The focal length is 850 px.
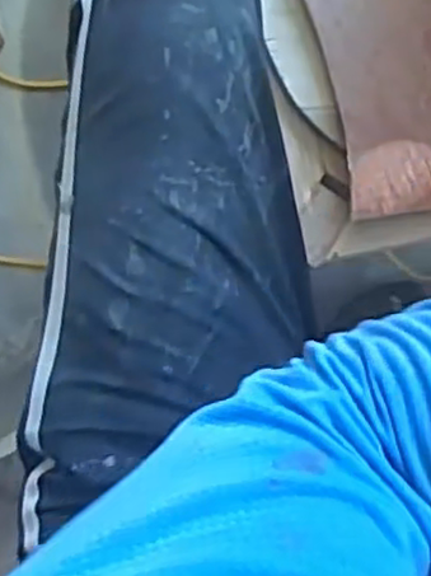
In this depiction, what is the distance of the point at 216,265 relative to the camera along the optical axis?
456mm

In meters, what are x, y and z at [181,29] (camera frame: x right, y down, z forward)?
(-0.018, -0.136, 0.439)

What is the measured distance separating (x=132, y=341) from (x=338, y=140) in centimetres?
22.7

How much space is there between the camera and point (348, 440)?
0.783 ft

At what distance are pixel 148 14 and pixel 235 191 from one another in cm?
10.5

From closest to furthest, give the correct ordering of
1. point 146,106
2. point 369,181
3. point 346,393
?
point 346,393
point 146,106
point 369,181

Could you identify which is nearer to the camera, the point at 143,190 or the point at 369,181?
the point at 143,190

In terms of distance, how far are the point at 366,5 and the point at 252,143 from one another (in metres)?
0.17

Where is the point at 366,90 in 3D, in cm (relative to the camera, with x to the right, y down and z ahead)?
(10.3, -13.4, 56.4)

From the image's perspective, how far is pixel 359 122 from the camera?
1.863ft

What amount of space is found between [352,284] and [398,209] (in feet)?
1.43

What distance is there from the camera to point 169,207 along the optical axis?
0.44m

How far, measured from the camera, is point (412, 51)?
564mm

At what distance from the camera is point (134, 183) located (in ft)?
1.45

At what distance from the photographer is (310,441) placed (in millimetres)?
239

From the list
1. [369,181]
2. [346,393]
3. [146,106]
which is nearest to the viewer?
[346,393]

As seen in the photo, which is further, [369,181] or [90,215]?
[369,181]

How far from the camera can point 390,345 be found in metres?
0.26

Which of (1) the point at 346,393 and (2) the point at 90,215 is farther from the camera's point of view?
(2) the point at 90,215

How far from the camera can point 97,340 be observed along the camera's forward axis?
45.5cm

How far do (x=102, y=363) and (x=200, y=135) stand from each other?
5.06 inches

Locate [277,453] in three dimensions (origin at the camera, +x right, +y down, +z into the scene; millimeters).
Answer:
(17, 44, 237)
